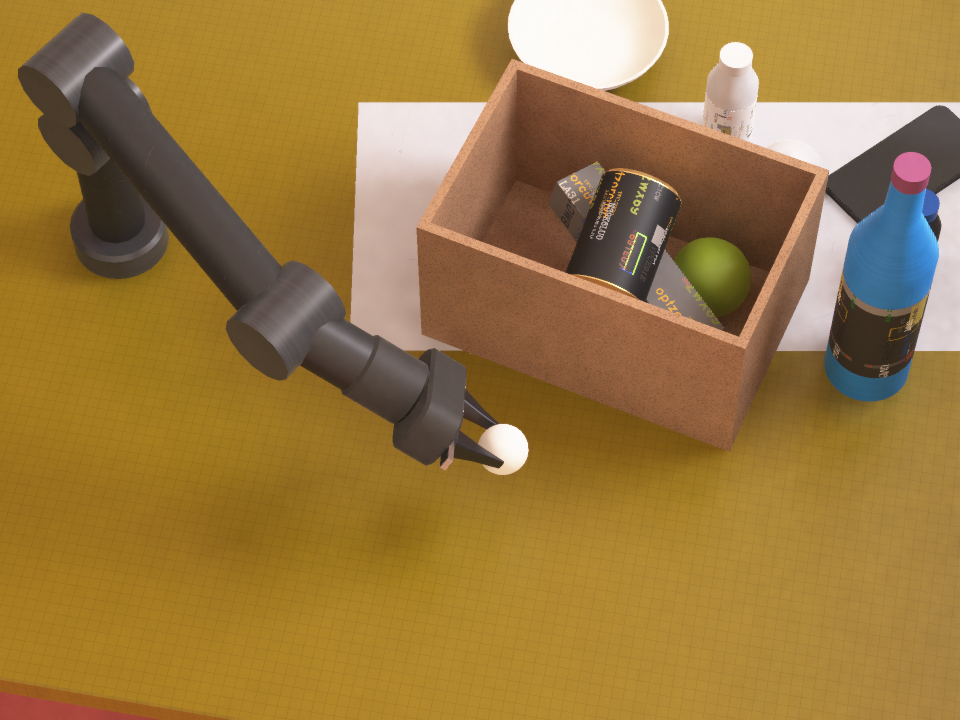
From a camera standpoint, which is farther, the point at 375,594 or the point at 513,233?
the point at 513,233

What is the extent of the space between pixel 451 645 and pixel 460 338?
296 millimetres

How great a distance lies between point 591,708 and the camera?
212.2 cm

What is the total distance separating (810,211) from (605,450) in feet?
0.912

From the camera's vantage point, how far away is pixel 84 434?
7.431 feet

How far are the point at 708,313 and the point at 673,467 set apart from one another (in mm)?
139

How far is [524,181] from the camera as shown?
2.401m

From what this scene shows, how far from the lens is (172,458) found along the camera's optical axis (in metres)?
2.251

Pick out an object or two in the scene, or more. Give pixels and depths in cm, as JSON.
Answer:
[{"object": "bowl", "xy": [590, 38], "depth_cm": 249.4}, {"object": "ball", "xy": [505, 447], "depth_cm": 212.3}]

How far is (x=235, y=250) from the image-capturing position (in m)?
2.077

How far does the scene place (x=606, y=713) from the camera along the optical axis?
211.9cm

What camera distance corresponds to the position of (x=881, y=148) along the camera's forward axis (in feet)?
7.925

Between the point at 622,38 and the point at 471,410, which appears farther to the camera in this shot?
the point at 622,38

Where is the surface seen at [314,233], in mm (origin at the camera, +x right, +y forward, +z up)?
(-154, 2378, 118)

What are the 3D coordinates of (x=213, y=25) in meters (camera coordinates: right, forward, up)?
(-0.262, 2.511, 0.329)

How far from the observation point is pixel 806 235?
2.215m

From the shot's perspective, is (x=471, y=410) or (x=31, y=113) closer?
(x=471, y=410)

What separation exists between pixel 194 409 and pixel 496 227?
0.333 metres
